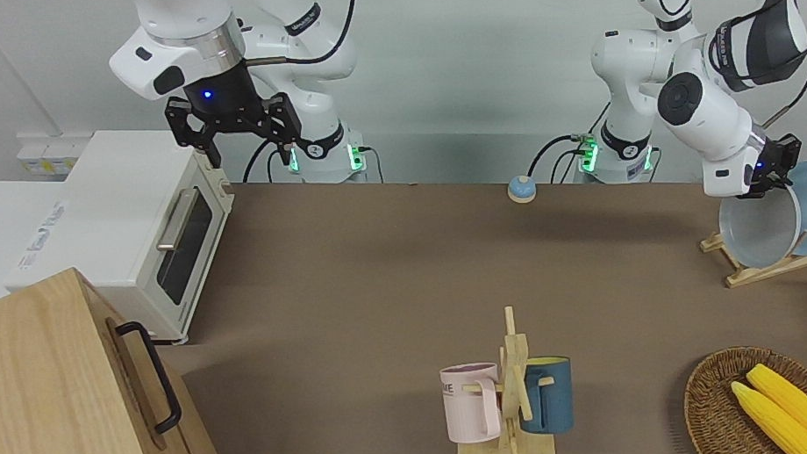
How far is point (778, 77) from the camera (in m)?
0.736
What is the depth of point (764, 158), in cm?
84.9
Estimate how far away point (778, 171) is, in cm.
91.3
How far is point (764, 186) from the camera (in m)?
0.947
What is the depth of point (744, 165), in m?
0.813
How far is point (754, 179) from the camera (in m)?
0.920
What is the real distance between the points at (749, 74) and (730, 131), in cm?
7.8
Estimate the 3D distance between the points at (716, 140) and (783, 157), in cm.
23.4
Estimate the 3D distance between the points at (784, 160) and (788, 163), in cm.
1.3
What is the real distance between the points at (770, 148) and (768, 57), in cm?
18.2
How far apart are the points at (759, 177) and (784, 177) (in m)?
0.071
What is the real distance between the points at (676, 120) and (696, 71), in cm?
7.0
